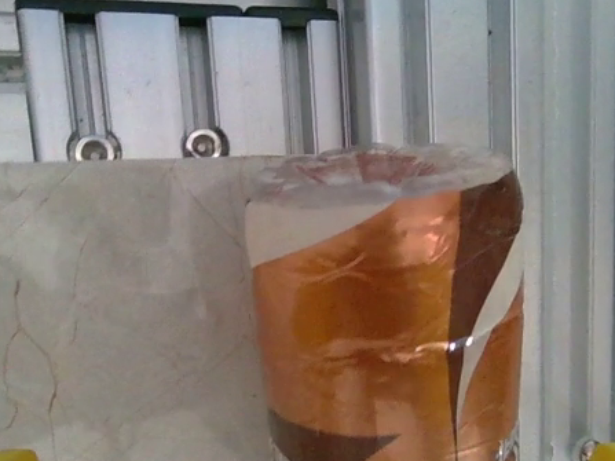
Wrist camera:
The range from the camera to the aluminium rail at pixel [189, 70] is 0.154 m.
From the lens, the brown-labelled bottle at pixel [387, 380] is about 0.094 m away.
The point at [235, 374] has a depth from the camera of 0.146 m.
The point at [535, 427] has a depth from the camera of 0.182 m.
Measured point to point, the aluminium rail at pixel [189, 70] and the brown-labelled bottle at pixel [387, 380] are 0.104 m apart.
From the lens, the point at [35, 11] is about 0.140 m away.
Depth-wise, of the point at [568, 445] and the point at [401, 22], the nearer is the point at [401, 22].
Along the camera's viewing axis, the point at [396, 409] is 0.095 m out.
